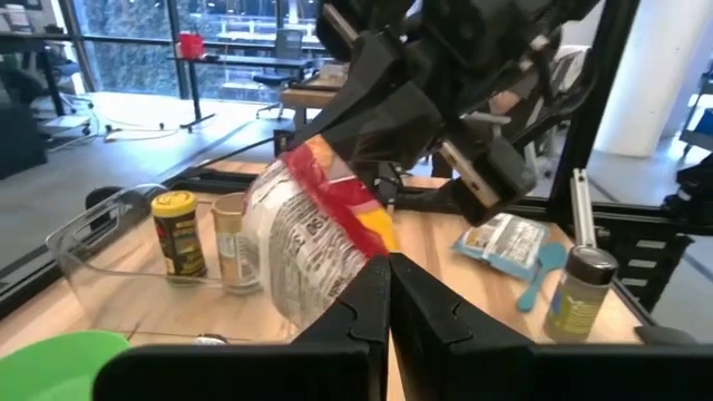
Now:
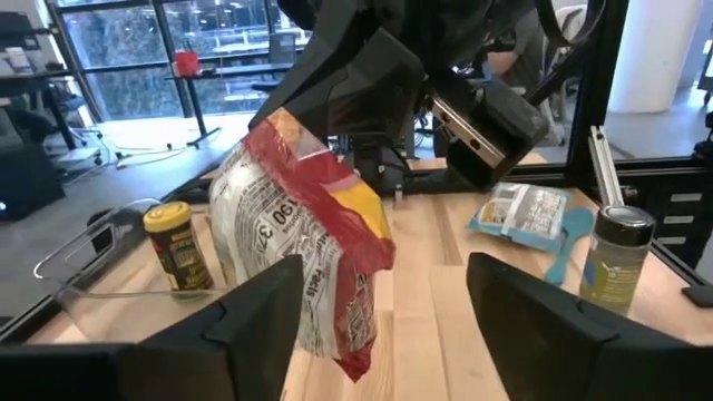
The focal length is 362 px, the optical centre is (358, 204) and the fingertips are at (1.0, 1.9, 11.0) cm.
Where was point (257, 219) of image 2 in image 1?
[293, 229]
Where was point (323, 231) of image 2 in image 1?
[349, 246]
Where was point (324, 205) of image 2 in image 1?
[351, 224]
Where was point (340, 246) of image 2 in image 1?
[362, 259]
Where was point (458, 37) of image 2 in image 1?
[472, 95]
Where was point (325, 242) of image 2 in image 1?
[350, 254]
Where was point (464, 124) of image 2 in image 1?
[467, 168]
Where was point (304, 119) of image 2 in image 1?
[337, 147]
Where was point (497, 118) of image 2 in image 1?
[496, 169]
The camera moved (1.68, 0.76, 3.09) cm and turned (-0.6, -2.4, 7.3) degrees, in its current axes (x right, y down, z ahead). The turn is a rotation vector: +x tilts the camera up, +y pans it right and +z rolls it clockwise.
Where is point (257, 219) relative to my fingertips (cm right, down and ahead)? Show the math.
In image 1: (293, 229)
Lens distortion: small
Corrected for the turn = (293, 229) rotated by (0.6, 2.4, -7.3) degrees = (312, 232)
Disparity in x = 312 - 257 = 55 px
Pixels from centre = 312 - 358 = -46 px
Depth = (focal length * move right - pixels from centre * move ahead) / disparity = (362 * 1.68 - (-46) * 3.09) / 55 = (608.16 - (-142.14)) / 55 = 750.3 / 55 = 13.6 cm
Right of the camera = (x - centre x) * depth / focal length = (257 - 358) * 13.6 / 362 = -3.8 cm
Down from the camera = (y - centre y) * depth / focal length = (219 - 204) * 13.6 / 362 = 0.6 cm
Offset = (right, down, depth) - fingertips = (-3.8, 0.6, 13.6) - (1.0, 1.9, 11.0) = (-4.8, -1.3, 2.6) cm
Is that point where the fingertips would close? no
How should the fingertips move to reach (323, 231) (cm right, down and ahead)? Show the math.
In image 1: (349, 246)
Lens distortion: small
Corrected for the turn = (349, 246) rotated by (0.6, 2.4, -7.3) degrees = (369, 242)
Disparity in x = 369 - 323 = 46 px
Pixels from centre = 369 - 358 = 11 px
Depth = (focal length * move right - pixels from centre * move ahead) / disparity = (362 * 1.68 - 11 * 3.09) / 46 = (608.16 - 33.99) / 46 = 574.17 / 46 = 12.5 cm
Right of the camera = (x - centre x) * depth / focal length = (323 - 358) * 12.5 / 362 = -1.2 cm
Down from the camera = (y - centre y) * depth / focal length = (231 - 204) * 12.5 / 362 = 0.9 cm
Offset = (right, down, depth) - fingertips = (-1.2, 0.9, 12.5) - (1.0, 1.9, 11.0) = (-2.2, -1.0, 1.5) cm
Is that point where the fingertips would close? no
